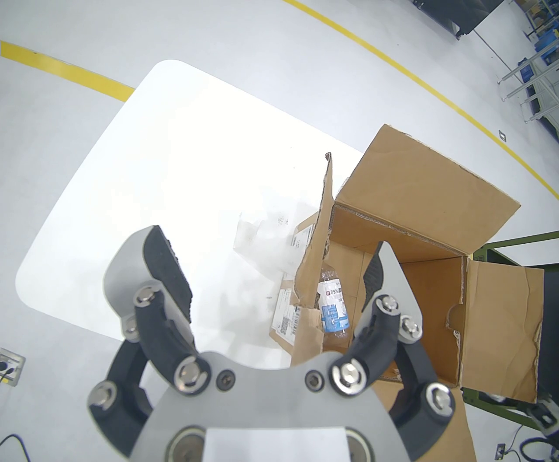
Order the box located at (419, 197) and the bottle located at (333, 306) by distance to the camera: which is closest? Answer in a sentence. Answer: That would be the box.
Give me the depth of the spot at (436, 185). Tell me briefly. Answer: Maybe 11.7 inches.
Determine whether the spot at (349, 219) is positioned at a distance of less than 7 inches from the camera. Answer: no
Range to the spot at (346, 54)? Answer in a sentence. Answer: The depth is 63.5 inches.
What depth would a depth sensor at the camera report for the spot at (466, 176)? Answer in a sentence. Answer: It's 11.3 inches away.
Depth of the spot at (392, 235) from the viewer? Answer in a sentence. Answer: The camera is 14.5 inches from the spot at (392, 235).
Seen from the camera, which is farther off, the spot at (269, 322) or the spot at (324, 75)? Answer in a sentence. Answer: The more distant is the spot at (324, 75).
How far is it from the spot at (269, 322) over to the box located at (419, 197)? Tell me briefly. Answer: Somewhere around 13.6 inches.
